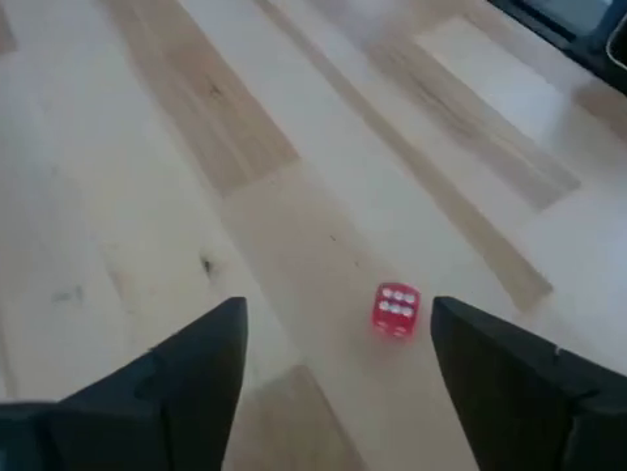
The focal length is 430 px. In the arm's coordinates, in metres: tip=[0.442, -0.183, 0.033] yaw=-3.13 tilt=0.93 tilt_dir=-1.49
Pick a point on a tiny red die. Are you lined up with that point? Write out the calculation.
Tiny red die: at (395, 312)
Spot straight below the gripper: (348, 359)
Offset right in the image ≈ 0.016 m
Offset up in the image ≈ 0.011 m
Image right, in the arm's axes = (cos(yaw), sin(yaw)) = (cos(-3.13), sin(-3.13)) = (-1.000, -0.012)
Image up, in the arm's axes = (-sin(yaw), cos(yaw)) = (0.012, -1.000)
Move = offset right × image right + offset up × image up = 0.016 × (-1.000, -0.012) + 0.011 × (0.012, -1.000) = (-0.016, -0.011) m
Target = tip + move = (0.442, -0.183) + (-0.016, -0.011) = (0.426, -0.194) m
Length of the move = √((-0.016)² + (-0.011)²) = 0.019 m
Lined up (within 0.02 m)? 0.019 < 0.02, so yes
